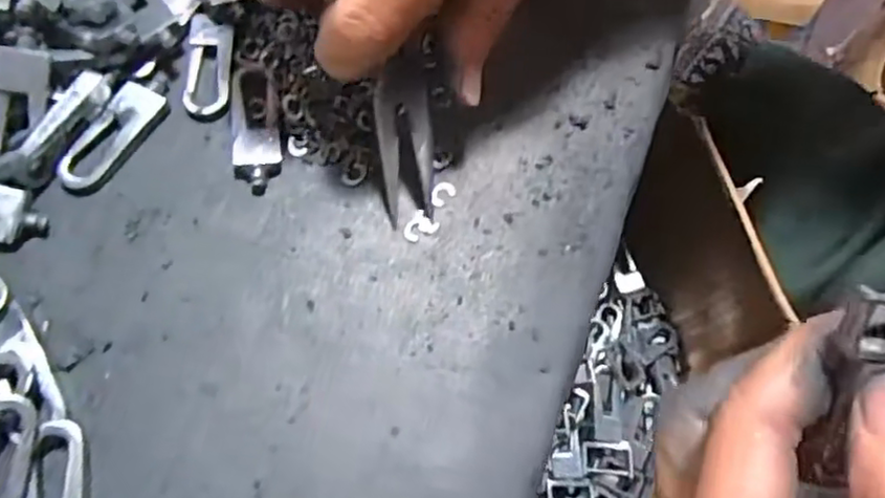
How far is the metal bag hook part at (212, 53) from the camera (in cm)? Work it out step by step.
Edge pixels: (211, 19), (202, 122)
Real size ≈ 3.4 cm
Apparent size = √((211 - 202)² + (122 - 19)²) = 103 px
Focal length ≈ 680 px
Distance = focal length · real size / apparent size = 680 · 3.4 / 103 = 22.4 cm
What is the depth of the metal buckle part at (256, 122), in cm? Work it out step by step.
Edge pixels: (253, 63), (259, 196)
Real size ≈ 4.2 cm
Apparent size = √((259 - 253)² + (196 - 63)²) = 133 px
Distance = focal length · real size / apparent size = 680 · 4.2 / 133 = 21.5 cm
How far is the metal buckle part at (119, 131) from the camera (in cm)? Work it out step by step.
Edge pixels: (153, 90), (65, 189)
Real size ≈ 4.1 cm
Apparent size = √((153 - 65)² + (189 - 90)²) = 132 px
Distance = focal length · real size / apparent size = 680 · 4.1 / 132 = 21.1 cm
